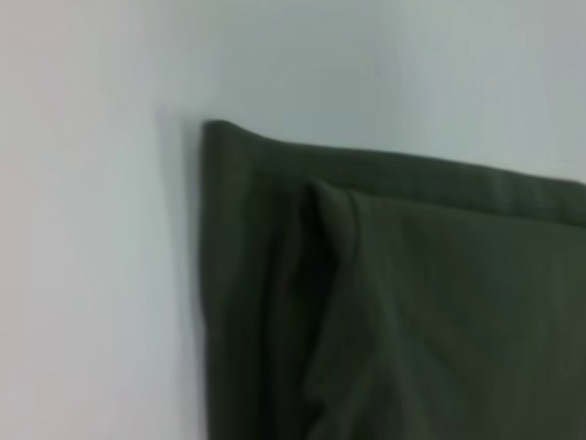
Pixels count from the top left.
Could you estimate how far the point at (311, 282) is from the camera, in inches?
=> It's roughly 9 in from the lens.
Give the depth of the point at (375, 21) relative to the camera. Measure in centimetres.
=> Close to 28 cm.
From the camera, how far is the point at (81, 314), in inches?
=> Approximately 8 in.
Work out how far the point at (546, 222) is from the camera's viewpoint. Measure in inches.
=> That's 12 in.
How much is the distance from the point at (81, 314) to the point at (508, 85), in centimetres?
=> roughly 22 cm
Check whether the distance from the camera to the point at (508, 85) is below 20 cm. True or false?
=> false
